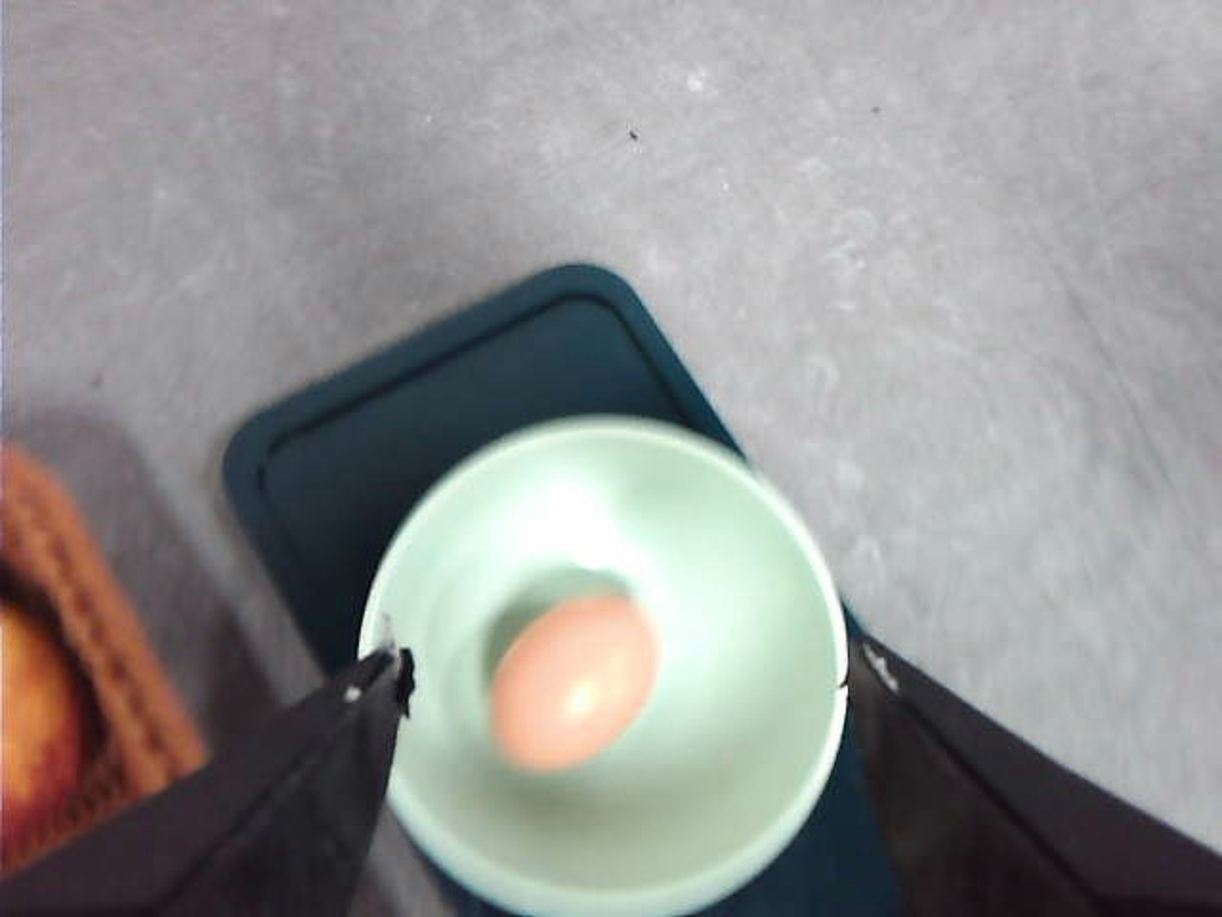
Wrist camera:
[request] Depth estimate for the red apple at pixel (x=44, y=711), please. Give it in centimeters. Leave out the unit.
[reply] 22.7
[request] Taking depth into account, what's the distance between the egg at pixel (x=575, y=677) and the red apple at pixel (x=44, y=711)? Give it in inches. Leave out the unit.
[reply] 5.7
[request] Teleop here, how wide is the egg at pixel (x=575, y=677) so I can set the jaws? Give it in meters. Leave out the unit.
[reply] 0.060
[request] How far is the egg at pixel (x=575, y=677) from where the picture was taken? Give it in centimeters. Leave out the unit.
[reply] 27.9
